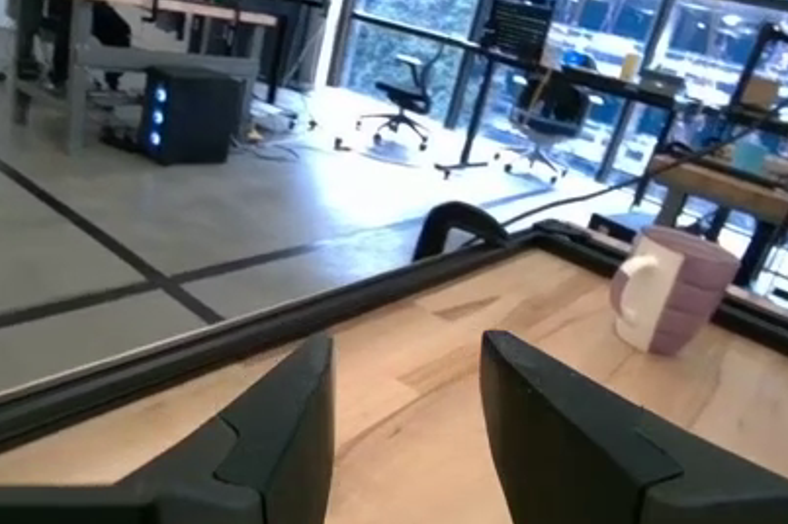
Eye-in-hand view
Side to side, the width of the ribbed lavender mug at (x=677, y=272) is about 9.4 cm.
